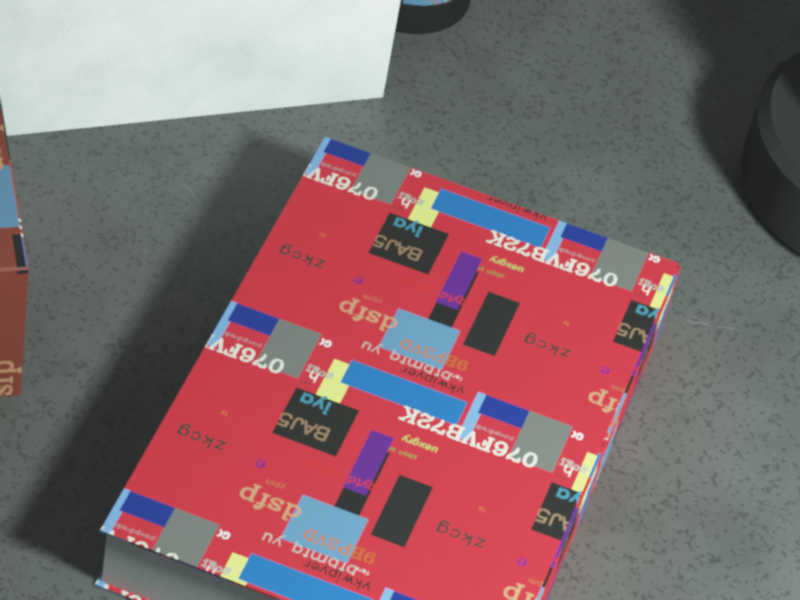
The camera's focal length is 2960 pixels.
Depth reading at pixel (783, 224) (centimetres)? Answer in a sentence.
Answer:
It's roughly 107.5 centimetres from the lens.
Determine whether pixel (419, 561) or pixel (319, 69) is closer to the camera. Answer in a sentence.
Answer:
That's pixel (419, 561).
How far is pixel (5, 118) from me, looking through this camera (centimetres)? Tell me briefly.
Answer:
106.0 centimetres from the camera.
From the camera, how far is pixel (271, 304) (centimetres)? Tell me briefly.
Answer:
Estimated at 99.0 centimetres.
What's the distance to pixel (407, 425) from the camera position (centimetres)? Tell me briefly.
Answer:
Roughly 96.3 centimetres.
